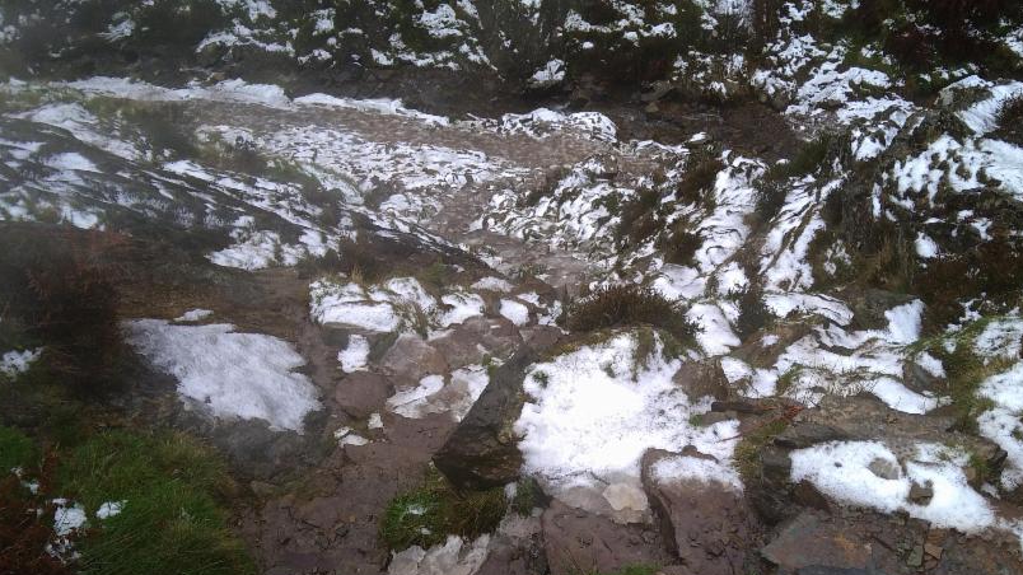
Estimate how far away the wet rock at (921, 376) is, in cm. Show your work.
Endpoints: (902, 365), (944, 390)
True size ≈ 35.2 cm
Size in pixels = √((944 - 902)² + (390 - 365)²) = 49 px
Focal length ≈ 580 px
Distance from the camera = focal length · true size / size in pixels = 580 · 35.2 / 49 = 416.7 cm
